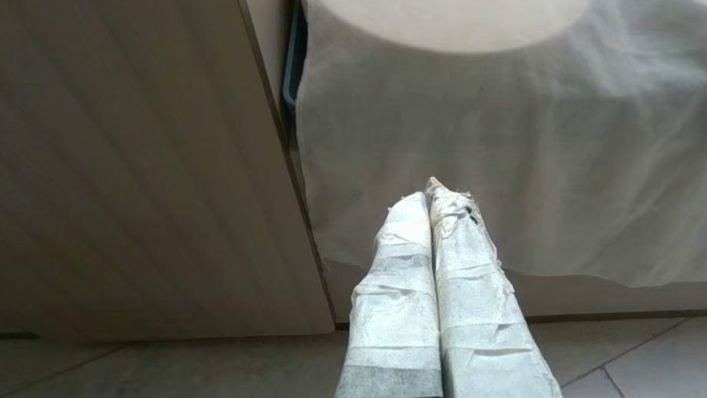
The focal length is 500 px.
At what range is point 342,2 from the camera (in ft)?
1.187

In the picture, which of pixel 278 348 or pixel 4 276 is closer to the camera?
pixel 4 276

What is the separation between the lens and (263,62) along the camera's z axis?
31.6 cm

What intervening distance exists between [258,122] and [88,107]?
11.0 cm

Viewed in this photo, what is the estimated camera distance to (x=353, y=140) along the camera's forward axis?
15.08 inches

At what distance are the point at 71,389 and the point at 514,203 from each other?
0.671m

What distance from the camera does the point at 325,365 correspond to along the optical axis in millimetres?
693

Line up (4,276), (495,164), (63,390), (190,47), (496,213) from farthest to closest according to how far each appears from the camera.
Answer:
(63,390), (4,276), (496,213), (495,164), (190,47)

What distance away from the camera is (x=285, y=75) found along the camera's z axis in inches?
14.67

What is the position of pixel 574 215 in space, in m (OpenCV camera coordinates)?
(0.200, 0.015, 0.430)

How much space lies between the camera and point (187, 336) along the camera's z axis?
690 mm

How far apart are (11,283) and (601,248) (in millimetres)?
632

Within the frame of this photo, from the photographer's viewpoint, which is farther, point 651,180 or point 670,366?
point 670,366

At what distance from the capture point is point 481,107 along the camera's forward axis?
35.5cm

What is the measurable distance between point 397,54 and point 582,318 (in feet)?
1.721

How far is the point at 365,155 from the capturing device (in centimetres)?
39.3

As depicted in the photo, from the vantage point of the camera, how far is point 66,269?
0.528 meters

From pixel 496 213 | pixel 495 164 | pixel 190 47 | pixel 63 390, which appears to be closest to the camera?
pixel 190 47

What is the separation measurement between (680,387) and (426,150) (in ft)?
1.777

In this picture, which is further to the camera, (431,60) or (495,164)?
(495,164)

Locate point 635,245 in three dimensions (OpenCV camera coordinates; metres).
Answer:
(0.279, 0.045, 0.461)

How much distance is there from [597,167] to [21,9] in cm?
39.8

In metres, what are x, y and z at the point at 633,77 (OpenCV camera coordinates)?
(0.205, -0.089, 0.350)
